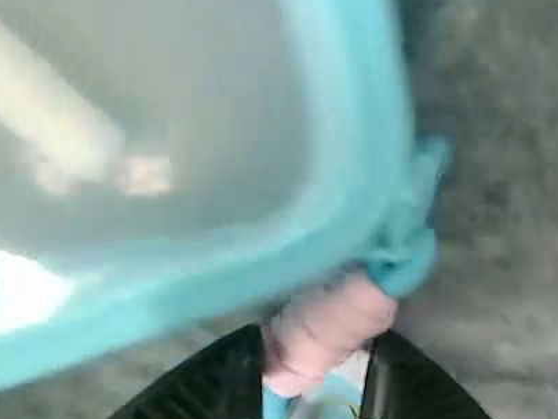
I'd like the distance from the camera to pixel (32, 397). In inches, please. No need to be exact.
5 inches.
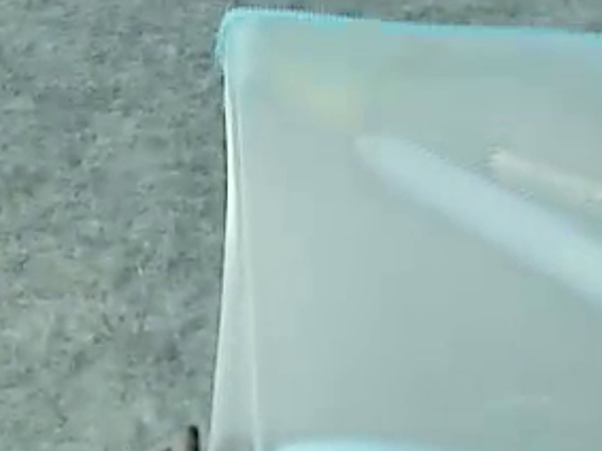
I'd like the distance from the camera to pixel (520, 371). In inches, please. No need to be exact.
8 inches.
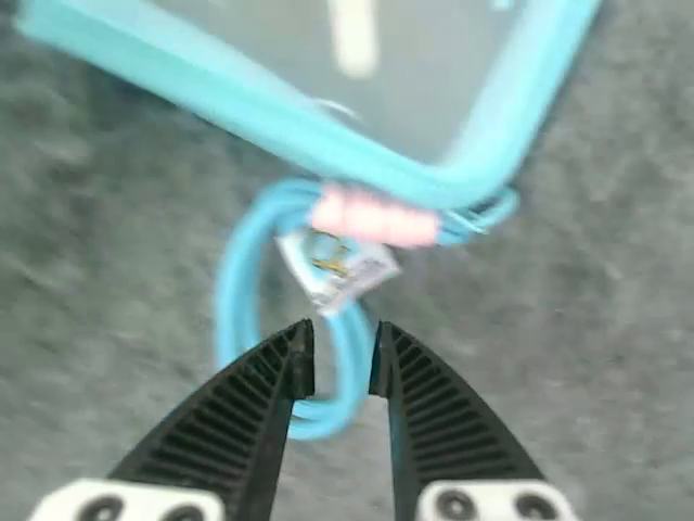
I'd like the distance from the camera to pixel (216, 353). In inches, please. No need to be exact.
6 inches.
